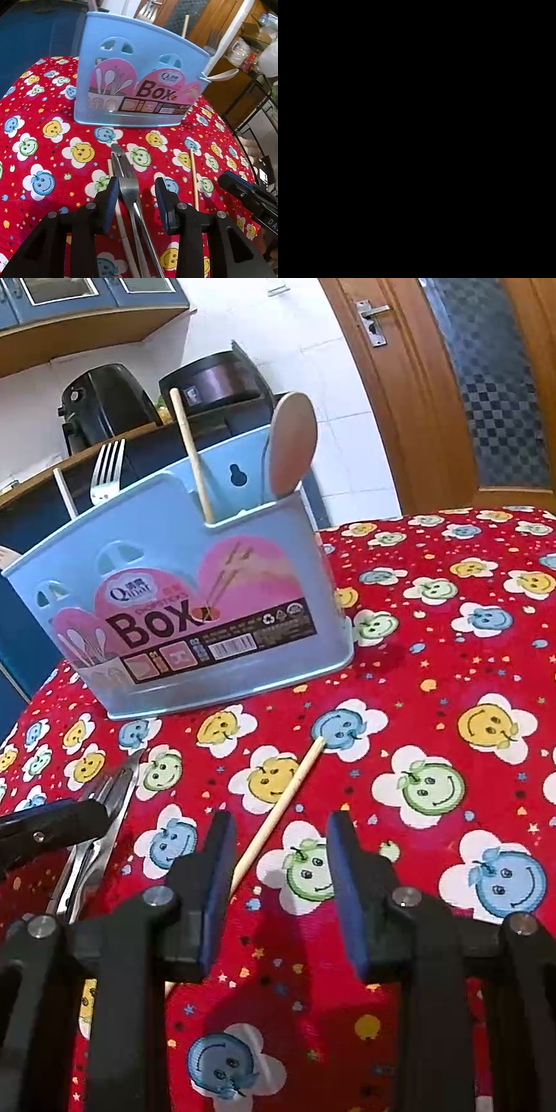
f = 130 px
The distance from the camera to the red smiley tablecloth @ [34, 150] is 4.8 inches.
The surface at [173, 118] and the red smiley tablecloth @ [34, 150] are 8.5 inches apart.
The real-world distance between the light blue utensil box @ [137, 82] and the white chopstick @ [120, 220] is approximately 5.7 inches.
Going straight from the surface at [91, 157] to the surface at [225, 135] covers 13.3 inches.
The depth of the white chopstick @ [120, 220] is 4.4 inches.
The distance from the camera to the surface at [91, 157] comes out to 5.7 inches.
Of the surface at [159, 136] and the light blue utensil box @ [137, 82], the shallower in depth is the light blue utensil box @ [137, 82].
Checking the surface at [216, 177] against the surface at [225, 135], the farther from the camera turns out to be the surface at [225, 135].
